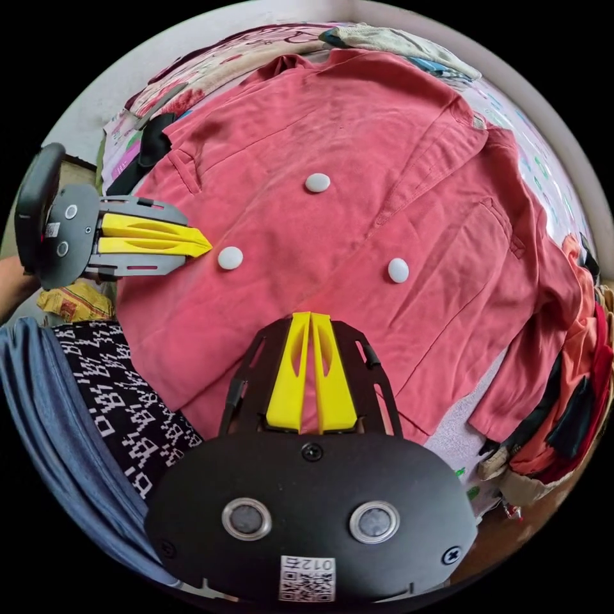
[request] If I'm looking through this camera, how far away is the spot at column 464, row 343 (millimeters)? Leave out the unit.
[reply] 210
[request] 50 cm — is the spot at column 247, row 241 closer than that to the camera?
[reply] yes
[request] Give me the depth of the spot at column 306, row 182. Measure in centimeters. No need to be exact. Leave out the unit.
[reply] 20
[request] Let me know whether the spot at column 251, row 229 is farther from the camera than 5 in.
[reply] yes
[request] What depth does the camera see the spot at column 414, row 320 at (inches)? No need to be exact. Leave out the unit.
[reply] 9
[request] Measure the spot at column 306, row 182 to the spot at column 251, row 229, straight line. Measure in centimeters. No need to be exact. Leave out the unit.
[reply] 10
